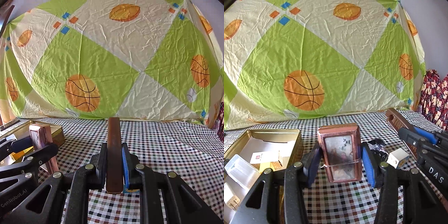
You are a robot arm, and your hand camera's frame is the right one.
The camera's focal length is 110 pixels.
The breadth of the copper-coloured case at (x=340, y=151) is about 0.040 metres.
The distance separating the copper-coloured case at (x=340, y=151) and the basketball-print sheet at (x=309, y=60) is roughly 0.351 metres.
